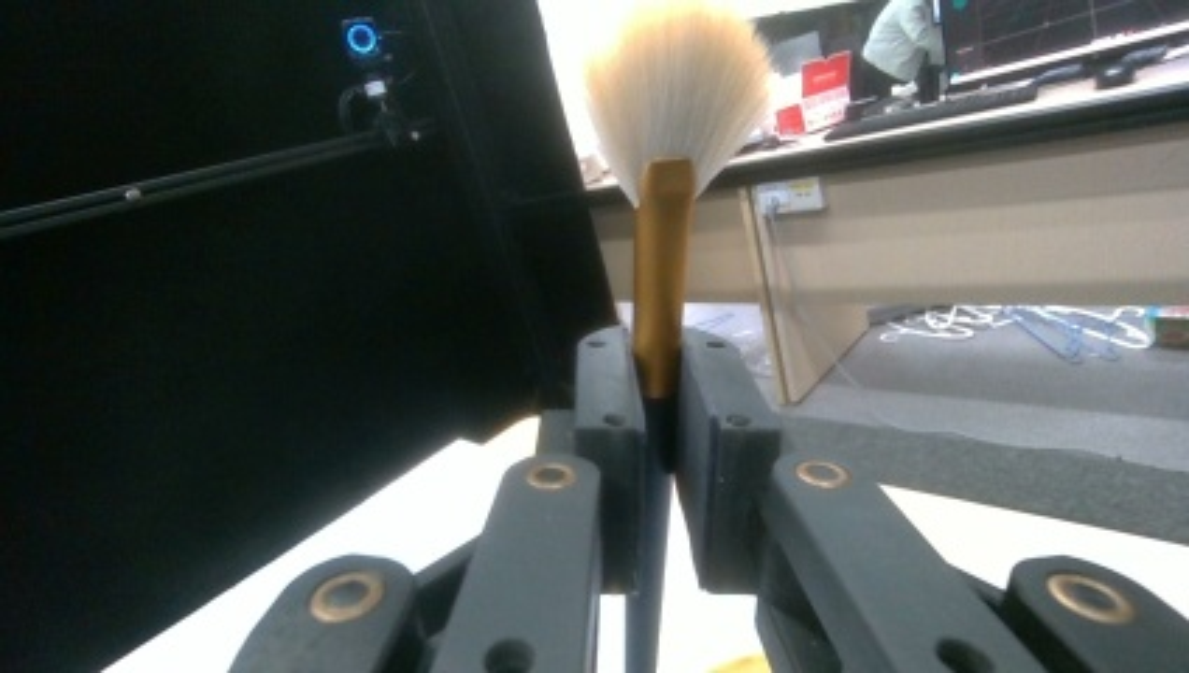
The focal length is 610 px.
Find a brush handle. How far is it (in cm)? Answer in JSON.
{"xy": [666, 180], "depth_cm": 8.7}
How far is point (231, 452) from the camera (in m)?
1.132
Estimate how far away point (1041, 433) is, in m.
1.406
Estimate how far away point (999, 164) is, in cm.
123.9
